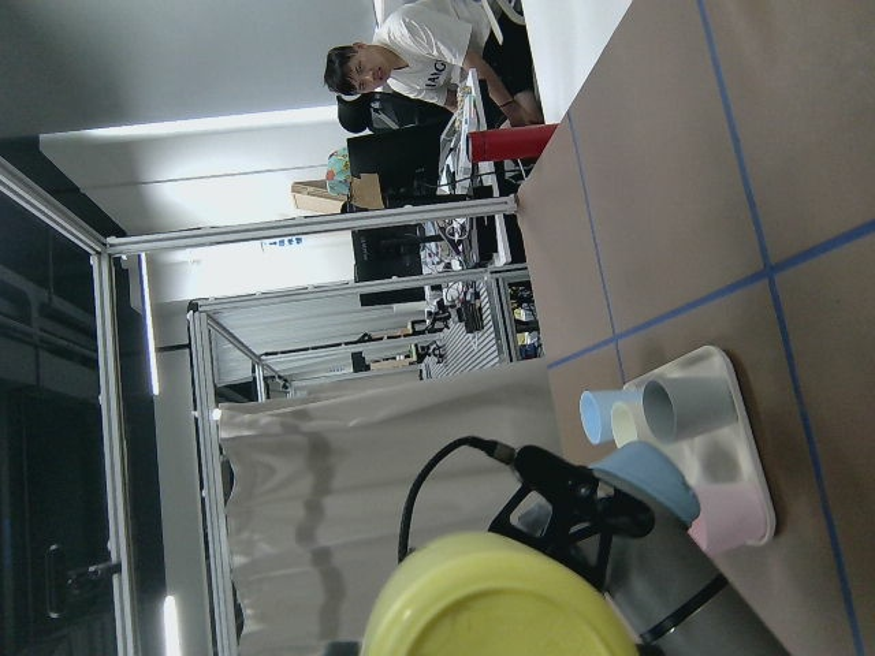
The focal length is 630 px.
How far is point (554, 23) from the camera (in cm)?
134.8
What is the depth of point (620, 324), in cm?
99.1
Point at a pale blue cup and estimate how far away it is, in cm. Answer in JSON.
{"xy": [596, 402], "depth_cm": 89.6}
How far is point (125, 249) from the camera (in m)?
1.353
